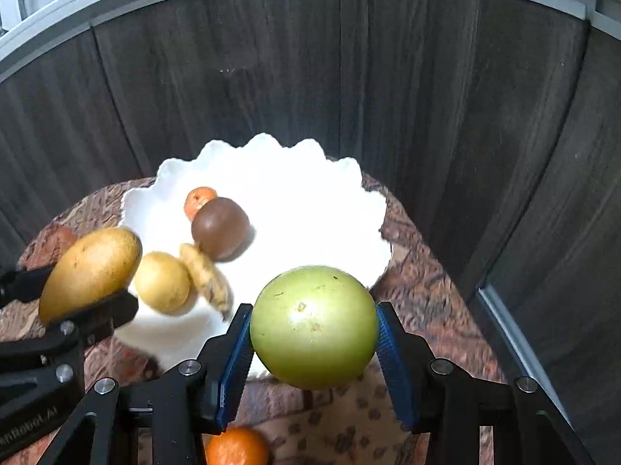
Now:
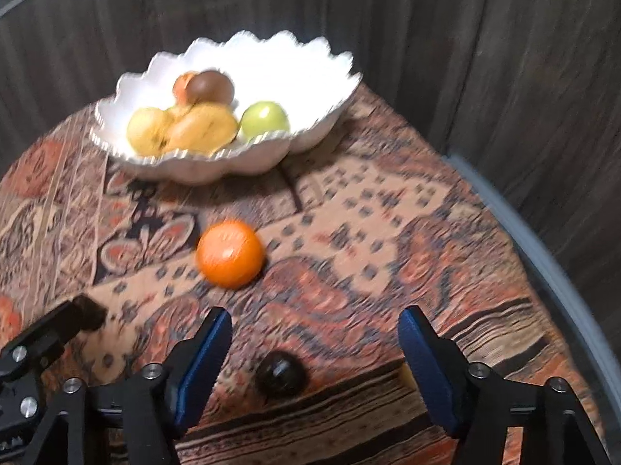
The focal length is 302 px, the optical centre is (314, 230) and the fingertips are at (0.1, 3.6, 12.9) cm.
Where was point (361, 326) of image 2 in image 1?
out of view
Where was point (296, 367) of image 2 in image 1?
out of view
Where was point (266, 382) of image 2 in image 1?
out of view
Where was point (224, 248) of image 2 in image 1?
[228, 462]
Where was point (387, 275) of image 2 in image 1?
out of view
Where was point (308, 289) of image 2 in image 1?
out of view
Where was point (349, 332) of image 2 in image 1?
out of view
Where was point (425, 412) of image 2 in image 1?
out of view
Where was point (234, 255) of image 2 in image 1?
out of view
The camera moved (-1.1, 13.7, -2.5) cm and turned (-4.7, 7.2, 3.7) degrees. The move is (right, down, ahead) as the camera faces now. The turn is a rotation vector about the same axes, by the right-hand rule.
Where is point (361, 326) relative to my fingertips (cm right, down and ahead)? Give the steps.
Same point in image 1: out of view, so can't triangulate
Depth by eye ≈ 18.3 cm
Right of the camera ≈ 2.9 cm
Down from the camera ≈ 6.1 cm
Offset = (right, down, depth) − fingertips = (2.9, 6.1, 18.3) − (0.1, 3.6, 12.9) = (2.8, 2.5, 5.4) cm
If I closed now, would that point be between the fingertips? no
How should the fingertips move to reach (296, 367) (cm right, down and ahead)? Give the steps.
Same point in image 1: out of view, so can't triangulate
Depth by eye ≈ 14.9 cm
Right of the camera ≈ -1.0 cm
Down from the camera ≈ 7.4 cm
Offset = (right, down, depth) − fingertips = (-1.0, 7.4, 14.9) − (0.1, 3.6, 12.9) = (-1.1, 3.8, 2.0) cm
If I closed now, would that point be between the fingertips? no
